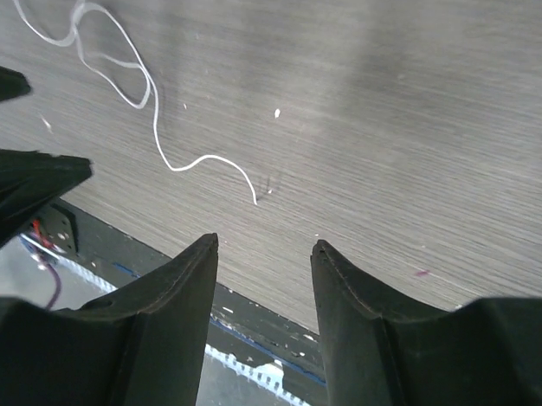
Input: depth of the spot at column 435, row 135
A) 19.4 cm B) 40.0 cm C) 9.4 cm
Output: A
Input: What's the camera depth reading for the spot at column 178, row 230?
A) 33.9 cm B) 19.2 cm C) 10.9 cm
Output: A
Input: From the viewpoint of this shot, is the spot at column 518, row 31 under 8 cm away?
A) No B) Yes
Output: A
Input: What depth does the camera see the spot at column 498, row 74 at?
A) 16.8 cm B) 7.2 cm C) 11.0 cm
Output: A
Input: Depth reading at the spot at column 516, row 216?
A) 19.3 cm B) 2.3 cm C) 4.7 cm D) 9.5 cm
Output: A
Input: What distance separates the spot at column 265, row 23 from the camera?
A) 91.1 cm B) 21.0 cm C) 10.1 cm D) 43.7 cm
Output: B
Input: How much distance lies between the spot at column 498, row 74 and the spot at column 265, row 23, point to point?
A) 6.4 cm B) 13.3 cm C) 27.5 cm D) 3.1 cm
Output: B
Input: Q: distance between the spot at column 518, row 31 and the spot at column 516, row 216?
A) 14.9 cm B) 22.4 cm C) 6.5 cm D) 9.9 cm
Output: D
